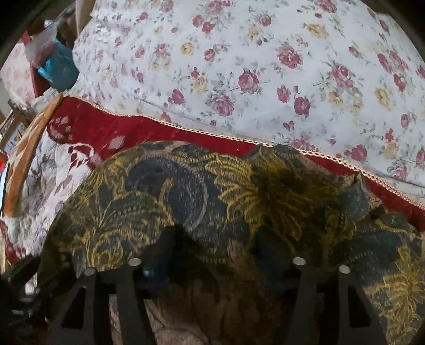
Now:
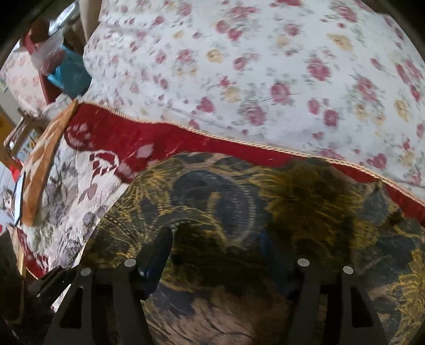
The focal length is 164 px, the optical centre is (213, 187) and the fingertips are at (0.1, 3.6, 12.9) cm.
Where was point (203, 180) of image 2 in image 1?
[160, 167]
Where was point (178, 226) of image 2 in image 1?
[130, 211]
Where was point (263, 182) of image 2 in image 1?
[219, 170]
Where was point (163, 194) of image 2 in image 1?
[119, 179]
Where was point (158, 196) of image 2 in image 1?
[115, 181]
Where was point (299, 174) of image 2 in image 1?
[261, 161]
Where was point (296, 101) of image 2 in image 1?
[265, 90]
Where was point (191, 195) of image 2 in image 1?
[146, 181]
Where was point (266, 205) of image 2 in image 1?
[220, 193]
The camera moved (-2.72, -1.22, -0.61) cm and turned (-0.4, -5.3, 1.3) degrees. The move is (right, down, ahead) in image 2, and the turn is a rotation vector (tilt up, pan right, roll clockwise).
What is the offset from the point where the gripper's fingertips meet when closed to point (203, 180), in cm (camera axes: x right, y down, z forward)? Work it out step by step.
Same point in image 1: (160, 167)
Lens distortion: too large to triangulate
Estimated depth ≈ 15.0 cm
Right of the camera = (x − centre x) × depth ÷ focal length = (203 − 213) × 15.0 ÷ 164 = -0.9 cm
Down from the camera = (y − centre y) × depth ÷ focal length = (180 − 187) × 15.0 ÷ 164 = -0.6 cm
From the fingertips = (right, down, depth) − fingertips = (-0.9, -0.6, 15.0) − (0.1, 3.6, 12.9) = (-1.0, -4.2, 2.1) cm
Between the fingers? no
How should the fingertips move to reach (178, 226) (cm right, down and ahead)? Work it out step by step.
Same point in image 1: (130, 211)
Lens distortion: too large to triangulate
Estimated depth ≈ 13.1 cm
Right of the camera = (x − centre x) × depth ÷ focal length = (178 − 213) × 13.1 ÷ 164 = -2.8 cm
Down from the camera = (y − centre y) × depth ÷ focal length = (226 − 187) × 13.1 ÷ 164 = 3.1 cm
From the fingertips = (right, down, depth) − fingertips = (-2.8, 3.1, 13.1) − (0.1, 3.6, 12.9) = (-2.9, -0.5, 0.2) cm
Between the fingers? maybe
